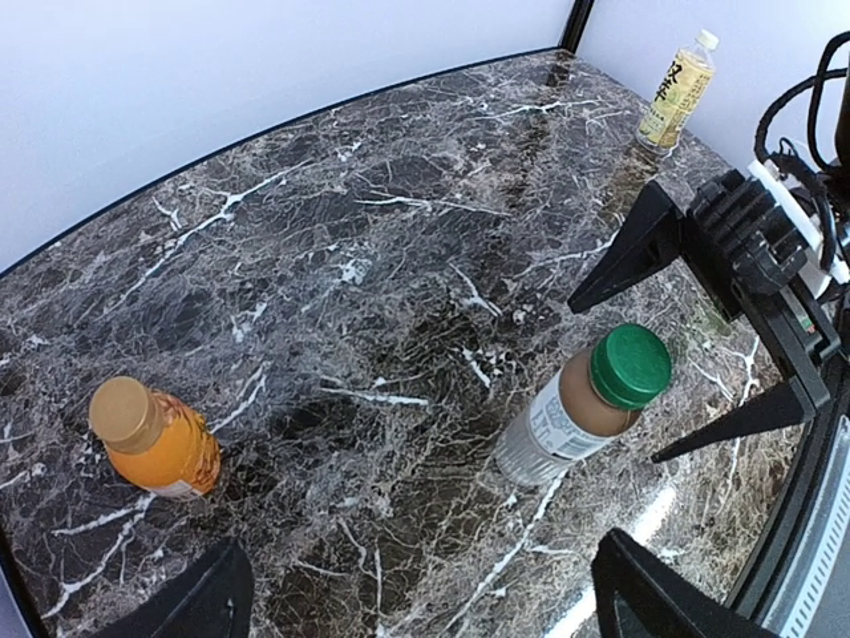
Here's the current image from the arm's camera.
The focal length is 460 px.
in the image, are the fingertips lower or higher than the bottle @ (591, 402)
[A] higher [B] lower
B
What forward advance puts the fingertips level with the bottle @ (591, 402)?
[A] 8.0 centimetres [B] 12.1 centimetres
B
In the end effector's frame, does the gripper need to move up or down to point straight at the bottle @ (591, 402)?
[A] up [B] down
B
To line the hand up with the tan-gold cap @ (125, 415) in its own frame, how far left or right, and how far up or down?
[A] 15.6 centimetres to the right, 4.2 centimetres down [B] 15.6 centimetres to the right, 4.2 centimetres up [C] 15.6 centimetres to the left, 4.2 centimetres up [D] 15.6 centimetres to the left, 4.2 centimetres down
D
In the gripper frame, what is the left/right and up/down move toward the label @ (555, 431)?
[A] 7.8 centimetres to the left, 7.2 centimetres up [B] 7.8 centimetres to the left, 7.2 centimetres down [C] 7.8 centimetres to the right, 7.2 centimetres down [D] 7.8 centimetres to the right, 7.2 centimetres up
C
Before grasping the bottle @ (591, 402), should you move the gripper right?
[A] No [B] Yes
B
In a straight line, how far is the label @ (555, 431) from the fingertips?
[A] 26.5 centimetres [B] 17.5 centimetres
B
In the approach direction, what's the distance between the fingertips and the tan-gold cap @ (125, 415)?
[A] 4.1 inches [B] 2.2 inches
A
